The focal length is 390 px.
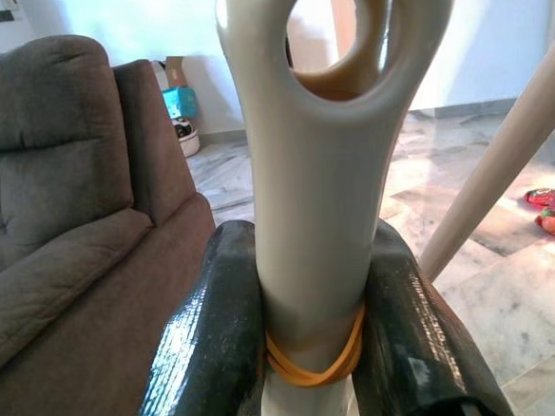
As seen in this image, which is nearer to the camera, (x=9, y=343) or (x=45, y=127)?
(x=9, y=343)

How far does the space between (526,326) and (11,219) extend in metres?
1.312

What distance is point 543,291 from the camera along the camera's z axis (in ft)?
3.580

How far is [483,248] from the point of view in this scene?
4.281 feet

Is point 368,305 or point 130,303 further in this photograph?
point 130,303

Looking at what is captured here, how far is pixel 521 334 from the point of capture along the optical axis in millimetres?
984

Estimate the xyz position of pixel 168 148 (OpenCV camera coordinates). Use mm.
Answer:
(-275, -150, 978)

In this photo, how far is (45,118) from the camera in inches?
32.46

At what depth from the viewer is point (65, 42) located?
0.827 m

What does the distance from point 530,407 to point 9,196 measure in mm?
1265

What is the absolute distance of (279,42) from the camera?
79mm

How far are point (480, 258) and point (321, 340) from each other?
4.496ft

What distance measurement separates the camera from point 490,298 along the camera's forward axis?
43.68 inches

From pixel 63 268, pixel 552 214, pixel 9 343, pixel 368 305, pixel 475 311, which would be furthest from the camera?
pixel 552 214

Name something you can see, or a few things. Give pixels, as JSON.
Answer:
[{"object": "yellow rubber band", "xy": [316, 377]}]

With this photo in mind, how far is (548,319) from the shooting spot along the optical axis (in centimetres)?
100.6

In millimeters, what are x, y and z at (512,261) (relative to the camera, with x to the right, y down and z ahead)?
(741, 169, 1220)

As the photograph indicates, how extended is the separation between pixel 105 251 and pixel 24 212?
0.250m
